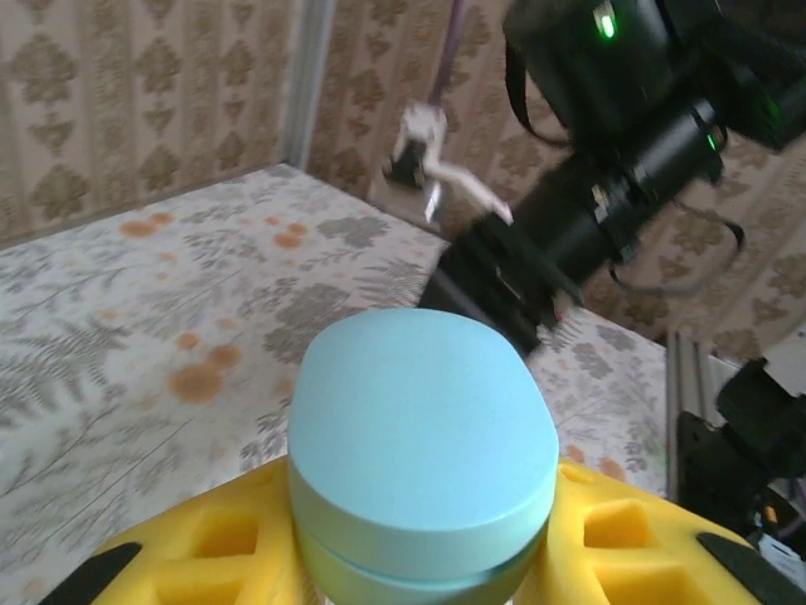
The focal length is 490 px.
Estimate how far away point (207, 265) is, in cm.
57.8
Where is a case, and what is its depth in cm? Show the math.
Location: (422, 454)
Endpoints: (289, 456), (558, 456)
Span in pixels = 558 - 289 = 269 px
Actual span ≈ 3.7 cm
Depth = focal length × actual span / span in pixels = 490 × 3.7 / 269 = 6.7 cm
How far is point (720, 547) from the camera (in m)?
0.06
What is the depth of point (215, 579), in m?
0.06
